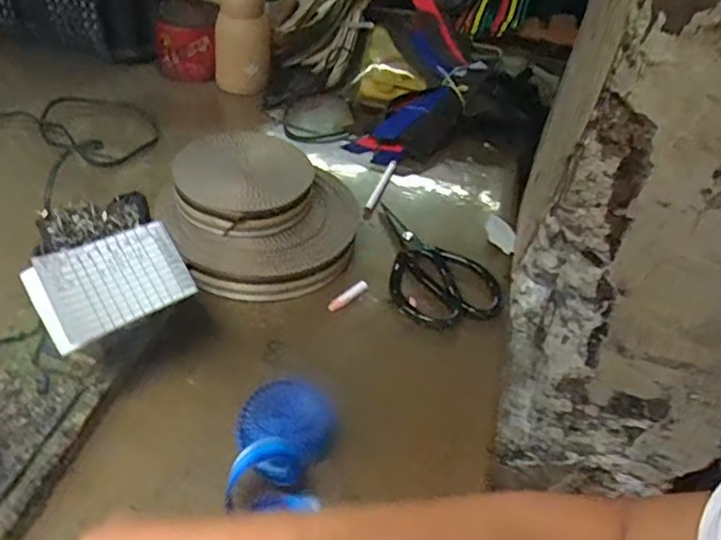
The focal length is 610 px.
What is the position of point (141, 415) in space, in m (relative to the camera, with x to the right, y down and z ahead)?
(-0.165, 0.109, 0.446)

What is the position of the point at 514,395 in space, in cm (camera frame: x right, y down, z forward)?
(15.6, 12.8, 63.3)

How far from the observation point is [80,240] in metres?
0.410

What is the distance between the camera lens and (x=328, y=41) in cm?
103.7

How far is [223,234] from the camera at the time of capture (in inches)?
21.86

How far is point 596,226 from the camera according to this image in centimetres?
46.0

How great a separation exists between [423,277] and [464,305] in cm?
5.1

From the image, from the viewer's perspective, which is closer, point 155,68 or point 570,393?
point 570,393

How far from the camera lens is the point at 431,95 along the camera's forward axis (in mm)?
814

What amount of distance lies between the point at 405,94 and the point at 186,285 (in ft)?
1.715

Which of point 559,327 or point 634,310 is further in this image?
point 559,327

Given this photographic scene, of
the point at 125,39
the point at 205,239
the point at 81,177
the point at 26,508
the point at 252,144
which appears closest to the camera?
the point at 26,508

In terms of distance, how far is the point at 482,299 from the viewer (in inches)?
22.55

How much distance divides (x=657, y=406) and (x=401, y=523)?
0.334 meters

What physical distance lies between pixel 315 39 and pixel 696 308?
31.06 inches

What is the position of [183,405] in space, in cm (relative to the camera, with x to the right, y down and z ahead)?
(-13.7, 10.5, 46.3)

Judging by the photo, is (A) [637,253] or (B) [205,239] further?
(B) [205,239]

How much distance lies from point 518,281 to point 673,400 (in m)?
0.170

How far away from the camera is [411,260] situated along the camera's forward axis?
0.612 m

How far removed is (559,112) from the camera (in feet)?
2.190

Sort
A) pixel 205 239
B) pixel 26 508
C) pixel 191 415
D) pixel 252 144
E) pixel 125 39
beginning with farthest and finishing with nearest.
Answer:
pixel 125 39, pixel 252 144, pixel 205 239, pixel 191 415, pixel 26 508

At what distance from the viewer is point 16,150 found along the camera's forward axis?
0.715m

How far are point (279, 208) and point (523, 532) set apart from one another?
0.351 m
